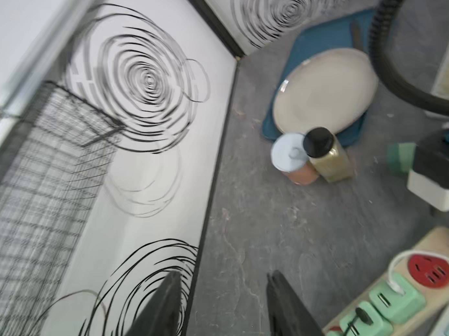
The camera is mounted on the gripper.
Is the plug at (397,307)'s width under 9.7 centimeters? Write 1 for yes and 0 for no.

1

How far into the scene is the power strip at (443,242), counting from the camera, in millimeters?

roughly 249 millimeters

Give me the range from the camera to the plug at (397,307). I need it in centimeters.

roughly 21.3 centimeters

